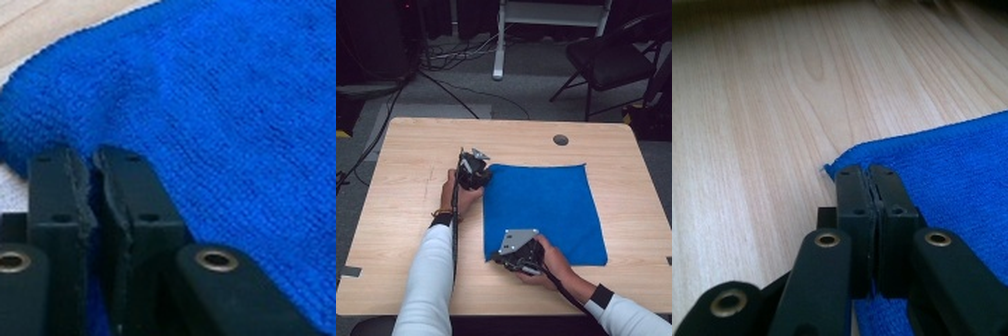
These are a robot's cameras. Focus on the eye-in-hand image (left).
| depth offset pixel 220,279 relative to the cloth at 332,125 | -57 millimetres |
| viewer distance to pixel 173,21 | 135 millimetres |
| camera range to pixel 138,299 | 81 millimetres |
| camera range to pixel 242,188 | 111 millimetres |
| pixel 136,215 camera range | 81 millimetres |
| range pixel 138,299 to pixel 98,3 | 100 millimetres |
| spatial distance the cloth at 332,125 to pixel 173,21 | 48 millimetres |
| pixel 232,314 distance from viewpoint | 65 millimetres |
